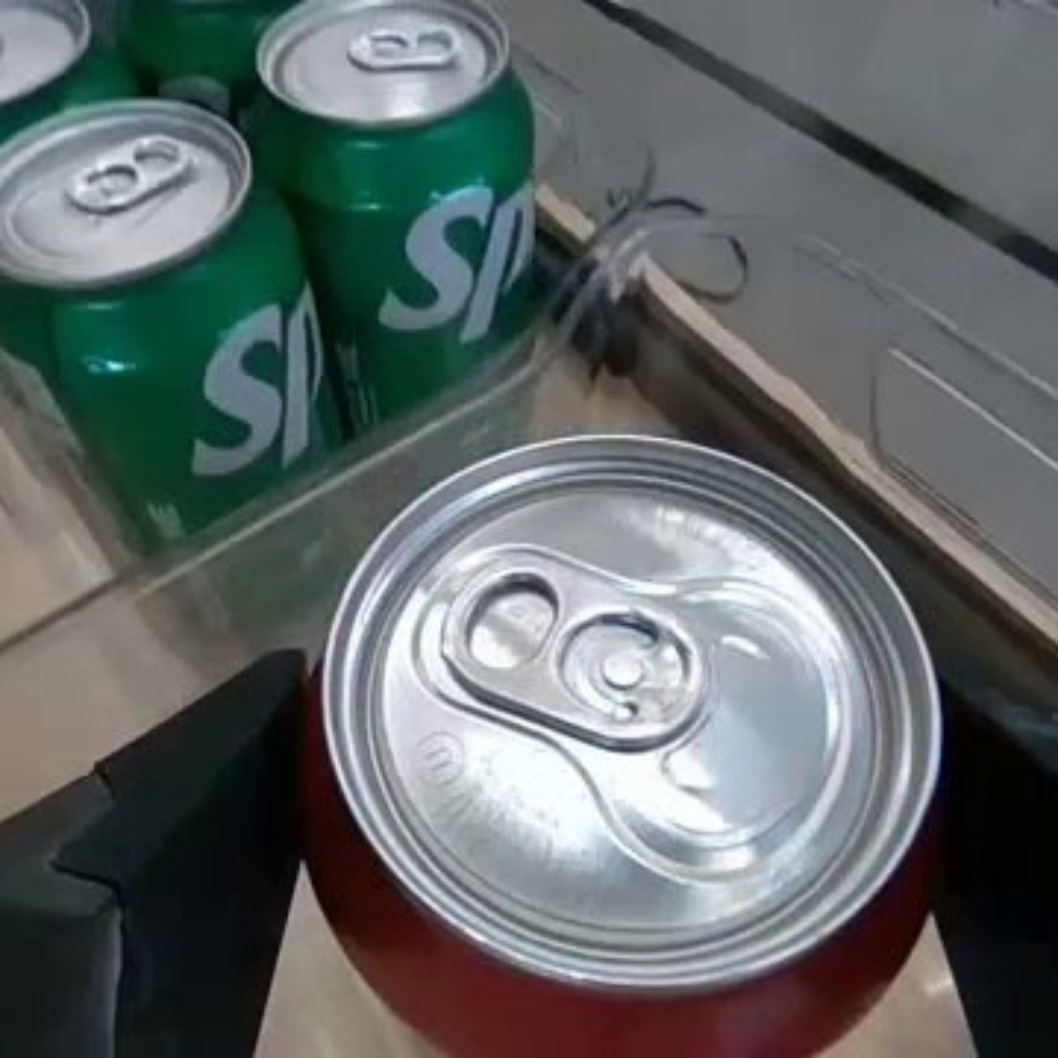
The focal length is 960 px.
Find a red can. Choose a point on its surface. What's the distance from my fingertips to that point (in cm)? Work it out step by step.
Where the fingertips would meet: at (573, 698), depth ≈ 10.9 cm
Red can: at (624, 724), depth ≈ 8.4 cm
Forward = object depth - fingertip depth = 8.4 - 10.9 = -2.5 cm
Right of the fingertips ≈ 0.2 cm
Down from the fingertips ≈ -0.2 cm
Total distance = √(forward² + right² + down²) = √((-2.5)² + 0.2² + (-0.2)²) = 2.5 cm
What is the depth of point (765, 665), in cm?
8.7
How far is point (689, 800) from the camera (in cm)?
8.1
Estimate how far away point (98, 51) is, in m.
0.215
